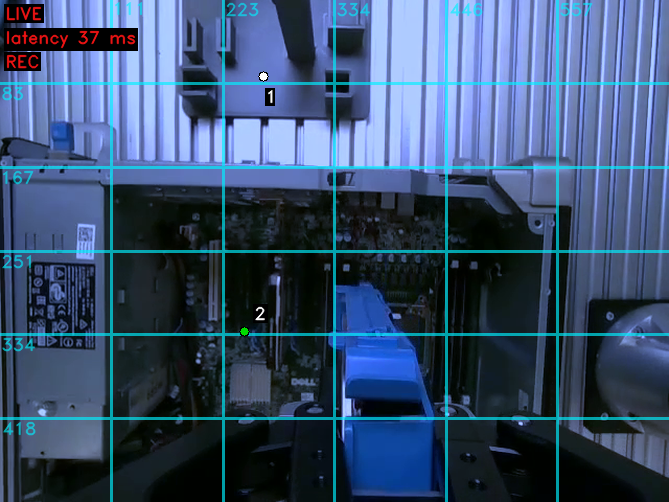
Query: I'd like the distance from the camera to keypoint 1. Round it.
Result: about 45cm
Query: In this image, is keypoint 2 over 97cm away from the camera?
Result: no
